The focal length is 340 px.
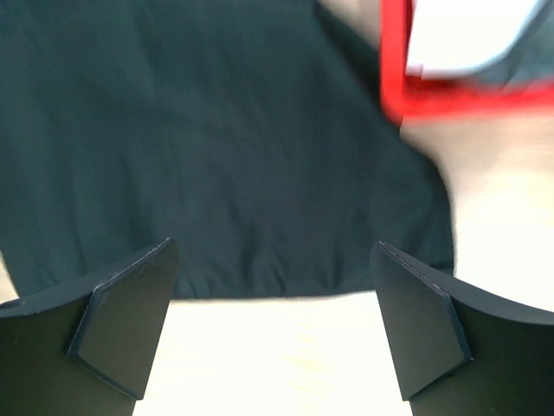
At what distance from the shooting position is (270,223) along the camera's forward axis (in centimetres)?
33.2

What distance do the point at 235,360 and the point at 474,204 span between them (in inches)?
11.12

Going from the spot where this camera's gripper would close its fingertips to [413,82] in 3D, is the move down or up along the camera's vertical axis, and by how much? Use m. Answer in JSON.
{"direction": "up", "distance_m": 0.101}

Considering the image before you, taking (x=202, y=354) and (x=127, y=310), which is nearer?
(x=127, y=310)

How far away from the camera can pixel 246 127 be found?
0.329 meters

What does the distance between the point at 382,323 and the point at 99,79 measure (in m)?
0.400

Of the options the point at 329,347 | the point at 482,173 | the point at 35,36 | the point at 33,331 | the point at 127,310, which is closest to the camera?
the point at 33,331

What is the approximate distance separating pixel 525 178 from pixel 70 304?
1.007ft

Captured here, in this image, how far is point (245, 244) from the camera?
34.4 cm

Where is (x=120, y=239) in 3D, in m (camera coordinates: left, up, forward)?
(0.185, -0.038, 0.397)

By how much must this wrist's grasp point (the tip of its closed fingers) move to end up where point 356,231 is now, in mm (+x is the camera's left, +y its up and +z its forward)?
(-73, -4, 157)

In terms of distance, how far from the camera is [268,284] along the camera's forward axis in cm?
34.1

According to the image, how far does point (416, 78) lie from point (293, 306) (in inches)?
9.05

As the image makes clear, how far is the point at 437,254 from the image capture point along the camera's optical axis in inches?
11.30

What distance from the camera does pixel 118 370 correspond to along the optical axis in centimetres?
9.7

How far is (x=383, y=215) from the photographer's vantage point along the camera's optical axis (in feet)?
0.974

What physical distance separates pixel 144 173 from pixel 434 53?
30.2cm

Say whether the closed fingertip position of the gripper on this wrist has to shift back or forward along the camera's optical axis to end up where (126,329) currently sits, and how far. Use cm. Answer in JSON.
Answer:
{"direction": "back", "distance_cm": 4.8}

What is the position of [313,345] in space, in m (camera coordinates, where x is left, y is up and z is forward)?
(-0.035, -0.136, 0.335)

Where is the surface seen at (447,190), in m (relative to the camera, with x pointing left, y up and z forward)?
(-0.141, 0.015, 0.281)

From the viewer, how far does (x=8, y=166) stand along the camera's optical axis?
1.473ft

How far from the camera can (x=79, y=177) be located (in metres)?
0.410

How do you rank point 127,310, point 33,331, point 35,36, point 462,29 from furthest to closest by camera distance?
point 35,36
point 462,29
point 127,310
point 33,331

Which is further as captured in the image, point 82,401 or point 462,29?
point 462,29

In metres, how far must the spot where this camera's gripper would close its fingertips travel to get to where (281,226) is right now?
0.180

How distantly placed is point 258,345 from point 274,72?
0.898ft
